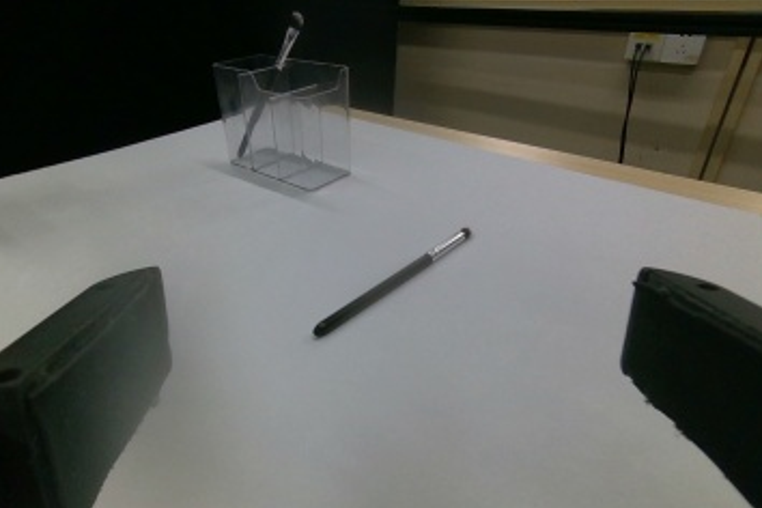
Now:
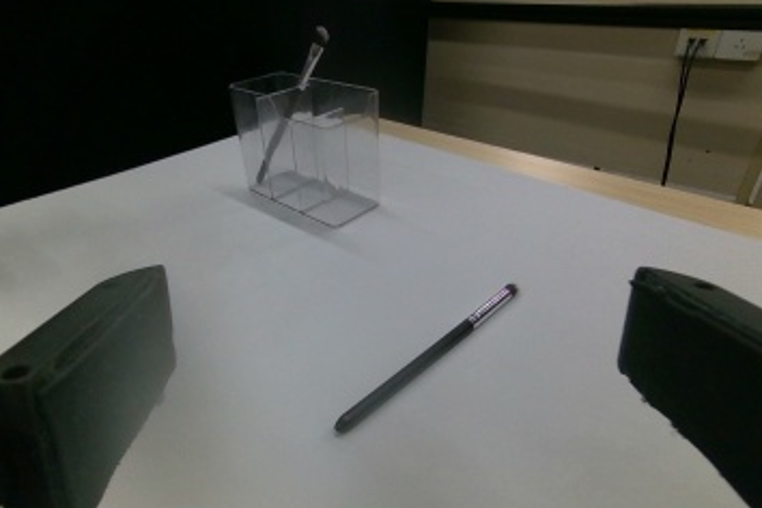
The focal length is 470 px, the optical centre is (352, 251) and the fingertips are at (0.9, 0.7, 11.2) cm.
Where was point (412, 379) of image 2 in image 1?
[379, 298]
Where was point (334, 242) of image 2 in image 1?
[310, 202]
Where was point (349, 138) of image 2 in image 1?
[323, 113]
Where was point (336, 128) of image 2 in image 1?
[311, 102]
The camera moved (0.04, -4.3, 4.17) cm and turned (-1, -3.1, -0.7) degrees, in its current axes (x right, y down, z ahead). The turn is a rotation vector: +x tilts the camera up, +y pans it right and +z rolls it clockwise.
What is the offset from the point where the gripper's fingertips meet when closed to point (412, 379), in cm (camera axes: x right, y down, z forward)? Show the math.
Match in image 1: (379, 298)
Lens distortion: small
Corrected for the turn = (379, 298) rotated by (1, 3.1, 0.7) degrees = (404, 290)
Disparity in y = 290 - 379 = -89 px
Pixels from centre = 290 - 251 = 39 px
Depth = (focal length · move down - pixels from centre · move ahead) / disparity = (470 · (-4.3) - 39 · 4.17) / (-89) = (-2021 - 162.63) / (-89) = -2183.63 / (-89) = 24.5 cm
Right of the camera = (x - centre x) · depth / focal length = (412 - 352) · 24.5 / 470 = 3.1 cm
Down from the camera = (y - centre y) · depth / focal length = (379 - 251) · 24.5 / 470 = 6.7 cm
Offset = (right, down, depth) - fingertips = (3.1, 6.7, 24.5) - (0.9, 0.7, 11.2) = (2.2, 6.0, 13.3) cm
Between the fingers? no
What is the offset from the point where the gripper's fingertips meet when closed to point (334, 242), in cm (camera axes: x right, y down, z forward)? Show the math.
Match in image 1: (310, 202)
Lens distortion: small
Corrected for the turn = (310, 202) rotated by (1, 3.1, 0.7) degrees = (336, 194)
Disparity in y = 194 - 242 = -48 px
Pixels from centre = 194 - 251 = -57 px
Depth = (focal length · move down - pixels from centre · move ahead) / disparity = (470 · (-4.3) - (-57) · 4.17) / (-48) = (-2021 - (-237.69)) / (-48) = -1783.31 / (-48) = 37.2 cm
Right of the camera = (x - centre x) · depth / focal length = (334 - 352) · 37.2 / 470 = -1.4 cm
Down from the camera = (y - centre y) · depth / focal length = (242 - 251) · 37.2 / 470 = -0.7 cm
Offset = (right, down, depth) - fingertips = (-1.4, -0.7, 37.2) - (0.9, 0.7, 11.2) = (-2.3, -1.4, 26.0) cm
Between the fingers? no
